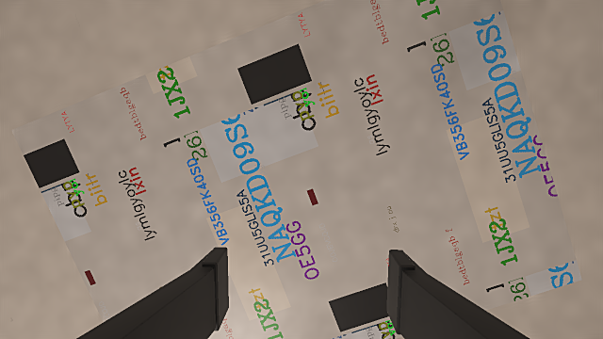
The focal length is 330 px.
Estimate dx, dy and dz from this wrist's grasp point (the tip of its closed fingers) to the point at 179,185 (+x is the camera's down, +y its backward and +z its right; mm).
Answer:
(-31, -79, -78)

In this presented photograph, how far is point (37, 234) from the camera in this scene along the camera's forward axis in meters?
0.210

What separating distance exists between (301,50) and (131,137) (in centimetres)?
11.6

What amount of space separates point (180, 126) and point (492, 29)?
0.189 meters

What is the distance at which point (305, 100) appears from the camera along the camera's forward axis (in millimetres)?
192

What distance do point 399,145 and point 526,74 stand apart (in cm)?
8.1

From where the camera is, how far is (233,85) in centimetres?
19.2

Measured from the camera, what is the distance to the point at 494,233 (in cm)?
19.8

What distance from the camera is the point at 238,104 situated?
194 millimetres

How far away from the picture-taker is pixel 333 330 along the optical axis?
0.690 feet

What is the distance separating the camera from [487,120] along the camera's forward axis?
18.9 cm

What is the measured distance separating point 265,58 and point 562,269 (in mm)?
221

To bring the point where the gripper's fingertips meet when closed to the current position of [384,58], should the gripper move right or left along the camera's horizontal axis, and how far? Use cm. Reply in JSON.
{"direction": "right", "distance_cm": 4.6}

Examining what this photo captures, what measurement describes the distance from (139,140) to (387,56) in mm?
156

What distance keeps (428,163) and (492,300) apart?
0.097m

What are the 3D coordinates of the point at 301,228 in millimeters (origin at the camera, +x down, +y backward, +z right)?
(37, -202, 0)

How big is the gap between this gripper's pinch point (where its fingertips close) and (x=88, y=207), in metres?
0.162

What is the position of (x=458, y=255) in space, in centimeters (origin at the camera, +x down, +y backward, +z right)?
(5.3, -20.1, 9.7)

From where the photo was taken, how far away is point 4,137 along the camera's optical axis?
20.3cm

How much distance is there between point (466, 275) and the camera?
20.2 cm

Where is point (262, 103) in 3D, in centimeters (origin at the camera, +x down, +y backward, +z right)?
(-3.9, -19.3, -2.3)
